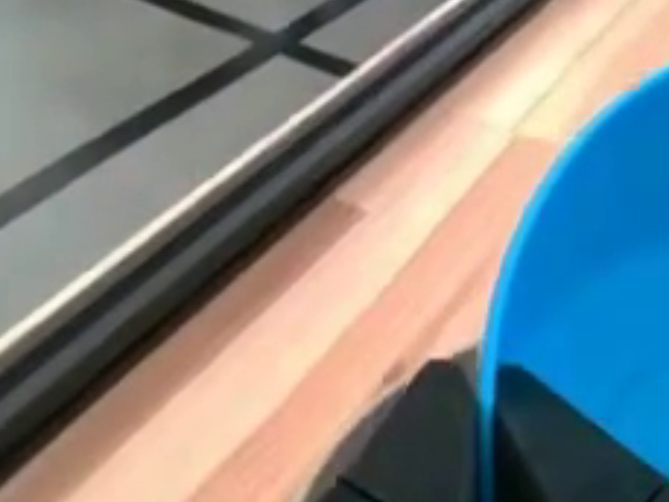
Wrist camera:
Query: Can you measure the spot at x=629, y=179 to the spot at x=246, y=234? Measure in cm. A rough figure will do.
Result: 19 cm
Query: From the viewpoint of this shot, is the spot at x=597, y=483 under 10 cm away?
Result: yes
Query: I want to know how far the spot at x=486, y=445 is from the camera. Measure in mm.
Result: 88 mm
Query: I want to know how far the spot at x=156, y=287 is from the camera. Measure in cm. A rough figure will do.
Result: 28 cm
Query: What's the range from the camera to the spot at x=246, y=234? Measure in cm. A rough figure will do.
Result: 30 cm
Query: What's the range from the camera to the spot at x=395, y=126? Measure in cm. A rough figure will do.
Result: 37 cm
